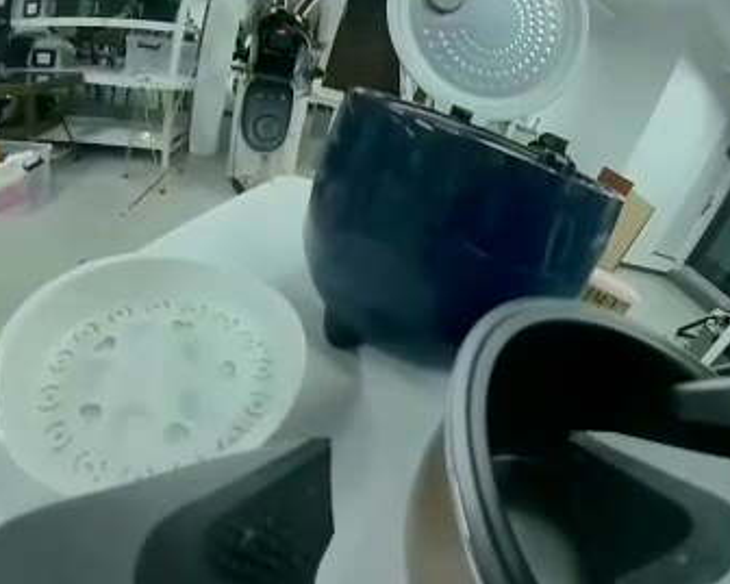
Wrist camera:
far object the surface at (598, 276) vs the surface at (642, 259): surface at (642, 259)
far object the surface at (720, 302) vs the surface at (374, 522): surface at (720, 302)
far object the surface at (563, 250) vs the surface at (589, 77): surface at (589, 77)
